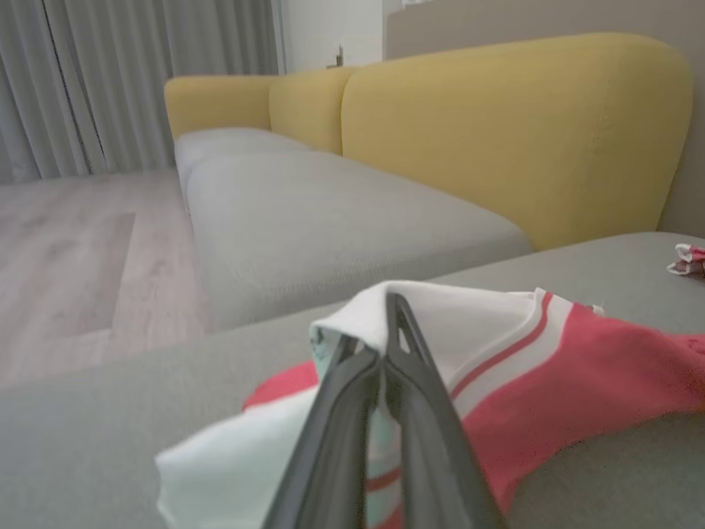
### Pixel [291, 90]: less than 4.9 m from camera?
Yes.

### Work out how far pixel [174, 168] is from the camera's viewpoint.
3151 mm.

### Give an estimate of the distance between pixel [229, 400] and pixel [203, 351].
The distance is about 80 mm.

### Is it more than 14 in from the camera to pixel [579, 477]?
No.

